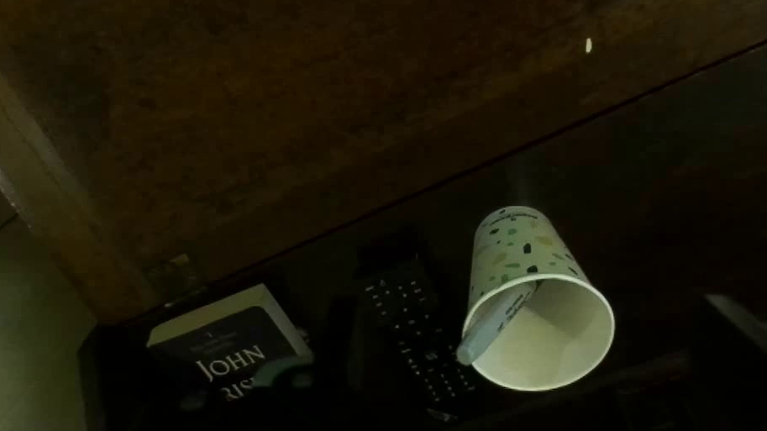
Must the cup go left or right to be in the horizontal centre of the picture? left
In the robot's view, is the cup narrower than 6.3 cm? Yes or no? no
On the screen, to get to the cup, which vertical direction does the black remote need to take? up
